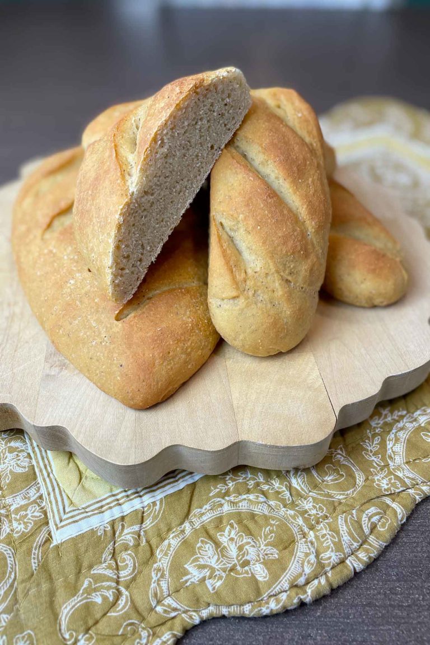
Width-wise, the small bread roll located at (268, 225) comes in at 7.6 cm.
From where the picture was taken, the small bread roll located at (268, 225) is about 45.7 cm away.
